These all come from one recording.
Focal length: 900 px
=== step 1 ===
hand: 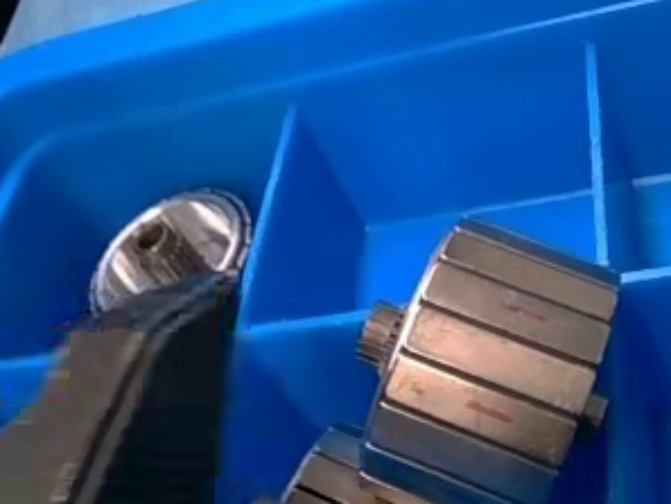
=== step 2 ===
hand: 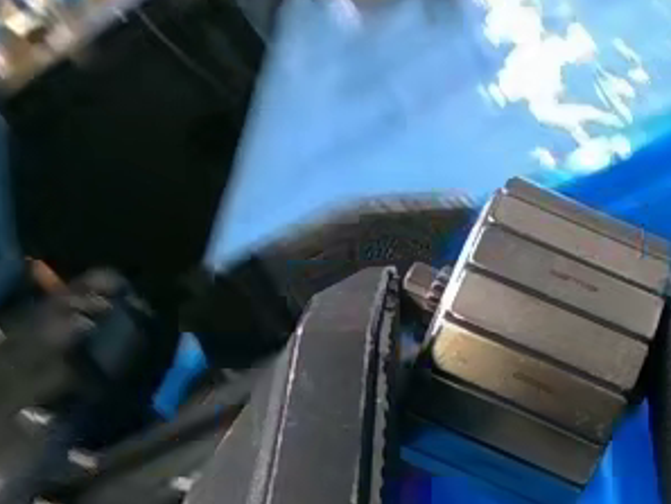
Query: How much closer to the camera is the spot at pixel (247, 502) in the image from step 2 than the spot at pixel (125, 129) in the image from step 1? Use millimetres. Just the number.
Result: 105
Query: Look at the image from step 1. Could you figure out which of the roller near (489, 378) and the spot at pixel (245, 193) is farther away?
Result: spot at pixel (245, 193)
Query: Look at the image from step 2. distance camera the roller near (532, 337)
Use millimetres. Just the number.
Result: 91
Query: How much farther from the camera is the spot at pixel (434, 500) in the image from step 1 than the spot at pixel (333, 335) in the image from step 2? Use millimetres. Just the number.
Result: 29
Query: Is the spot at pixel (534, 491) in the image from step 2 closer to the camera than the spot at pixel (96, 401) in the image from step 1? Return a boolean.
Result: false
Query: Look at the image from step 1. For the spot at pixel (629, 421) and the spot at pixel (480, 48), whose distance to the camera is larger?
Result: spot at pixel (480, 48)
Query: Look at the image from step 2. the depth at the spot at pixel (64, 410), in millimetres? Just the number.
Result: 152
